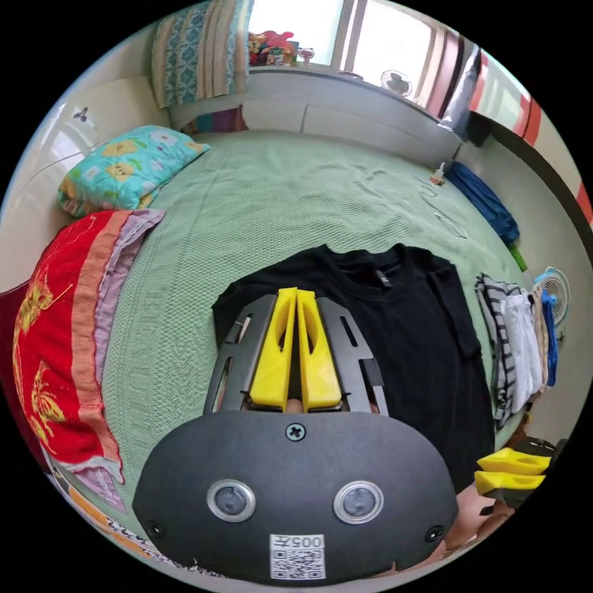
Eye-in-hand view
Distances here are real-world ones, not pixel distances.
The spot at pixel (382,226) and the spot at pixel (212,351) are 44.4cm apart.
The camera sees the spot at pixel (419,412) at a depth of 19.9cm.
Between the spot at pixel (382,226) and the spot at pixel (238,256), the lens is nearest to the spot at pixel (238,256).
